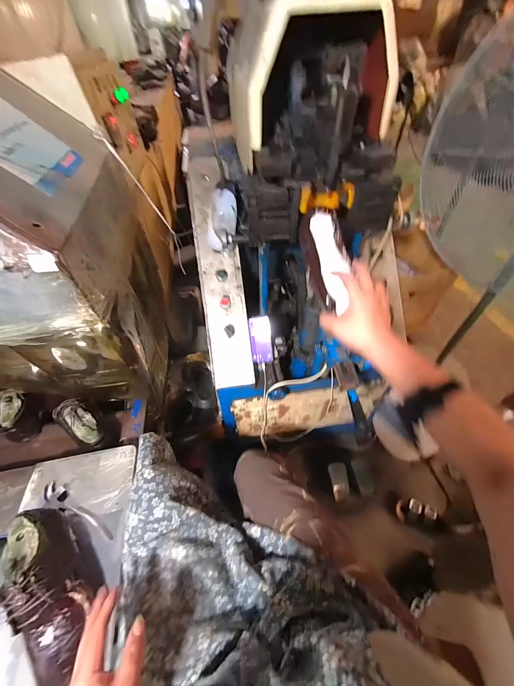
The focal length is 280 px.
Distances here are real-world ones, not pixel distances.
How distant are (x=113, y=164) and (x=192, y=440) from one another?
0.913m

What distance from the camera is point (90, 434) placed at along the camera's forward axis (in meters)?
0.647

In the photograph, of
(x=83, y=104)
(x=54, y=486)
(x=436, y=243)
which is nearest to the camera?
(x=54, y=486)

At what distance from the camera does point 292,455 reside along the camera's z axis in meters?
1.254

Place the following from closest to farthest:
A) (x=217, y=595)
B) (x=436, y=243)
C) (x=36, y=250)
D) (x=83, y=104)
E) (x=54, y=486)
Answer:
(x=36, y=250) → (x=217, y=595) → (x=54, y=486) → (x=83, y=104) → (x=436, y=243)

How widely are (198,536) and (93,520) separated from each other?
212 mm

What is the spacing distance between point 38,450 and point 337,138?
1.042 meters

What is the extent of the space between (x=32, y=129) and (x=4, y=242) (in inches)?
11.39

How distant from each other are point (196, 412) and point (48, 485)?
0.639 metres

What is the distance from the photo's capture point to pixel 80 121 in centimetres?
66.0

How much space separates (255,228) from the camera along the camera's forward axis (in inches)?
26.26

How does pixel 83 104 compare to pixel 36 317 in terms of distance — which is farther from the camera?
pixel 83 104

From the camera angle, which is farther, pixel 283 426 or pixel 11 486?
pixel 283 426

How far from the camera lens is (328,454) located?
48.85 inches

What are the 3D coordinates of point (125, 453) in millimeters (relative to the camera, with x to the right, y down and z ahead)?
(-297, 250, 624)

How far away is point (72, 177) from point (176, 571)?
28.71 inches

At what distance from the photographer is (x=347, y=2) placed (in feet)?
1.573

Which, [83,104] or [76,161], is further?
[83,104]

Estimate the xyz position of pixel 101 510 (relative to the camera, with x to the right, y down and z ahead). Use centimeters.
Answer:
(-30.5, 32.8, 54.2)

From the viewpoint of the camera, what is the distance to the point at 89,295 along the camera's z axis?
1.573 ft

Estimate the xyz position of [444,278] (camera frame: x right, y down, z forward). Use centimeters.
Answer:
(76.8, -26.5, 112.8)

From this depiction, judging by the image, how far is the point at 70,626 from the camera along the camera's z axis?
411 mm

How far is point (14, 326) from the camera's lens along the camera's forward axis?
0.479m
